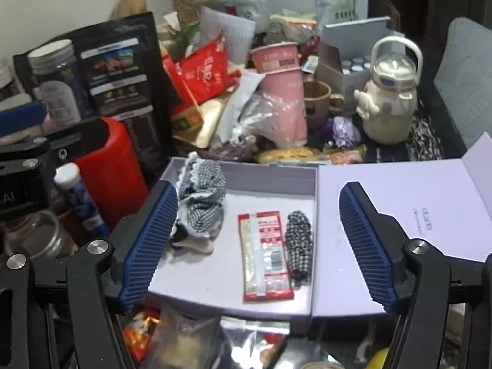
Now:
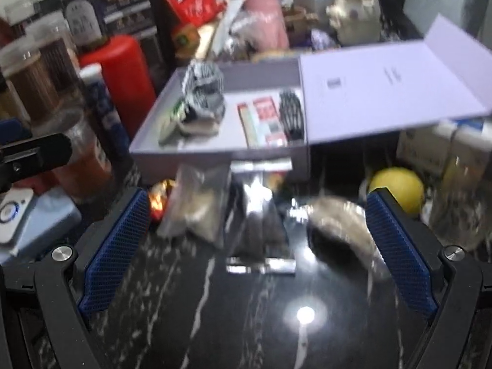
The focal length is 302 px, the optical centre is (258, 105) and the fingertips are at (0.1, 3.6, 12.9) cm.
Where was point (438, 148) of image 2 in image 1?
[457, 323]
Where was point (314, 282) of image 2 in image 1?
out of view
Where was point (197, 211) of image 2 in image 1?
[180, 357]
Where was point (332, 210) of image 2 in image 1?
out of view
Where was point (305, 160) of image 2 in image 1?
[305, 322]
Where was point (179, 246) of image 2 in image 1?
out of view
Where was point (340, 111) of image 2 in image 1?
[354, 278]
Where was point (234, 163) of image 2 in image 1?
[225, 319]
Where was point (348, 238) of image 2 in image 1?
out of view
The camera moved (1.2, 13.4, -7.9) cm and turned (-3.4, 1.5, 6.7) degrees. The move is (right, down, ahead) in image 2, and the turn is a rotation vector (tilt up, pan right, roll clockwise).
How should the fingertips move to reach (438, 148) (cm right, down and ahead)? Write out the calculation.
Same point in image 1: (457, 323)
Lens distortion: too large to triangulate
Depth by eye ≈ 29.9 cm
Right of the camera ≈ 20.5 cm
Down from the camera ≈ 4.9 cm
From the fingertips = (right, down, depth) − fingertips = (20.5, 4.9, 29.9) − (0.1, 3.6, 12.9) = (20.4, 1.3, 17.0) cm
If I closed now, would that point be between the fingertips? no
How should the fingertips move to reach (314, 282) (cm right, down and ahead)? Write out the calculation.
Same point in image 1: out of view, so can't triangulate
Depth by eye ≈ 24.2 cm
Right of the camera ≈ 5.2 cm
Down from the camera ≈ 16.4 cm
From the fingertips = (right, down, depth) − fingertips = (5.2, 16.4, 24.2) − (0.1, 3.6, 12.9) = (5.1, 12.8, 11.3) cm
If I closed now, would that point be between the fingertips? no
